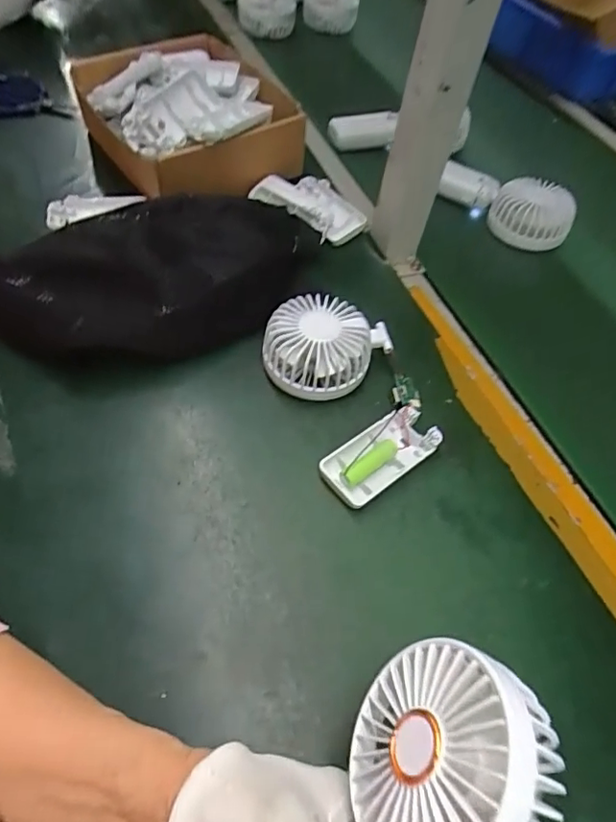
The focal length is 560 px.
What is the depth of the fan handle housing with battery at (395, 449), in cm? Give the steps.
Edge pixels: (340, 499), (435, 426)
Physical size ~ 9.1 cm
Size in the image = sqrt((435 - 340)**2 + (499 - 426)**2) = 120 px
Depth = focal length * physical size / size in the image = 560 * 9.1 / 120 = 42.5 cm
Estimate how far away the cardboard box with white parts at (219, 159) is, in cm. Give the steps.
Edge pixels: (82, 115), (305, 115)
Physical size ~ 24.7 cm
Size in the image = 305 - 82 = 223 px
Depth = focal length * physical size / size in the image = 560 * 24.7 / 223 = 62.0 cm
